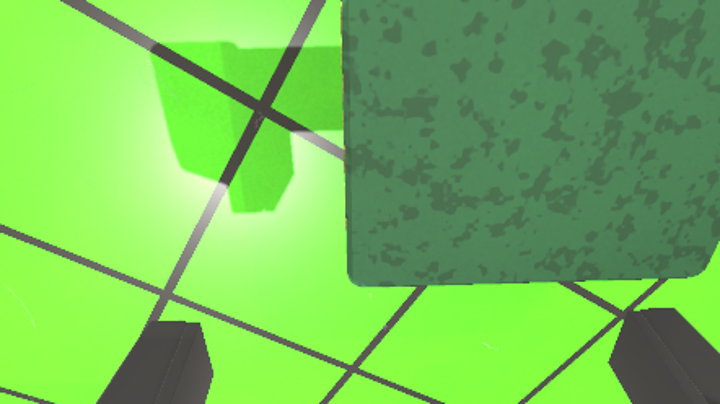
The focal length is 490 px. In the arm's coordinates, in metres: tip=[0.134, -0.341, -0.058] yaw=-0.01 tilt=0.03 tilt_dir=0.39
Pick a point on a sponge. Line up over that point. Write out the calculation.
Sponge: at (567, 28)
Where the gripper would land: (393, 230)
Gap right in the picture ≈ 0.020 m
Gap up in the picture ≈ 0.052 m
Picture right, in the arm's axes = (cos(yaw), sin(yaw)) = (cos(-0.01), sin(-0.01)) = (1.000, -0.010)
Picture up, in the arm's axes = (-sin(yaw), cos(yaw)) = (0.010, 1.000)
Move = gap right × picture right + gap up × picture up = 0.020 × (1.000, -0.010) + 0.052 × (0.010, 1.000) = (0.021, 0.052) m
Goal = tip + move = (0.134, -0.341) + (0.021, 0.052) = (0.155, -0.289) m
Distance to move = √(0.021² + 0.052²) = 0.056 m
Lined up before moving (within 0.02 m)? 0.056 ≥ 0.02, so no
